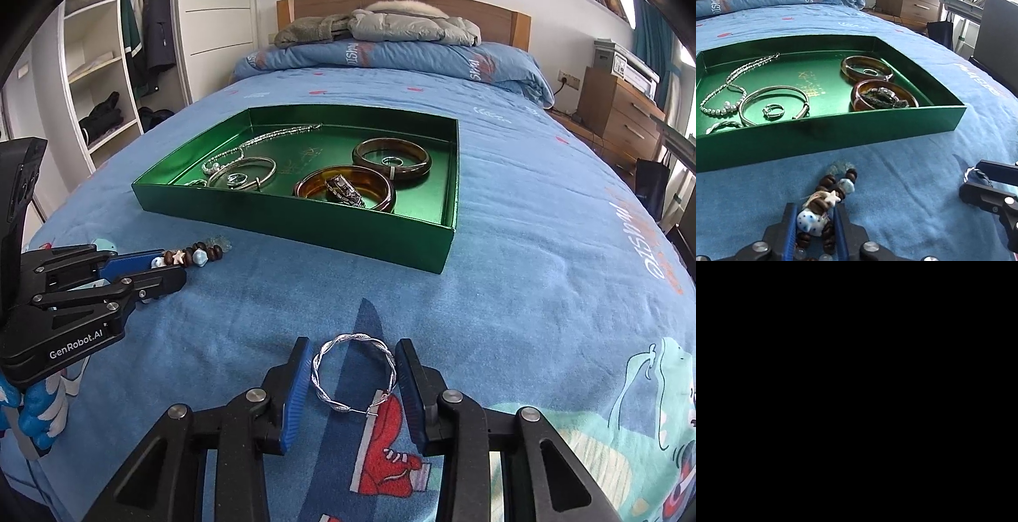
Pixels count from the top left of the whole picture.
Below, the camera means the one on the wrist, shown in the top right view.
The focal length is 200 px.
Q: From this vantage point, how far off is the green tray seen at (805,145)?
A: 14.4 cm.
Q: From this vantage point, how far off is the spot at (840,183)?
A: 12.5 cm.
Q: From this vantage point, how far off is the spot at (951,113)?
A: 19.4 cm.
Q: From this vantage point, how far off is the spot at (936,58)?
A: 45.4 cm.
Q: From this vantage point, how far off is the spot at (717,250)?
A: 8.3 cm.
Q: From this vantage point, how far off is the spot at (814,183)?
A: 13.4 cm.
